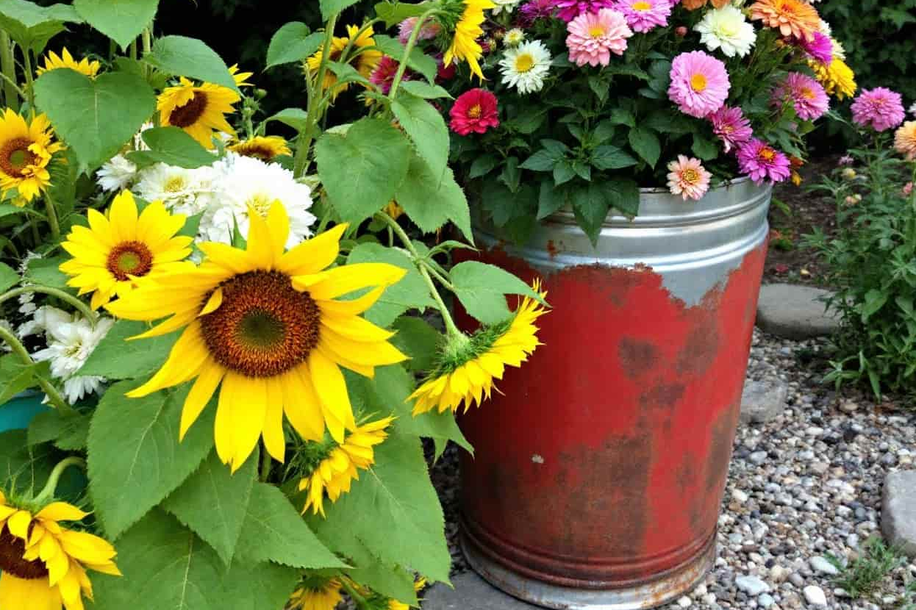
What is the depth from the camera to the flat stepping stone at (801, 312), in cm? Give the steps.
Edge pixels: (755, 318), (837, 318)
Real span across the view ~ 27.0 cm
Span in pixels = 837 - 755 = 82 px
Focal length ~ 1030 px
Depth = focal length * real span / span in pixels = 1030 * 27.0 / 82 = 339.1 cm
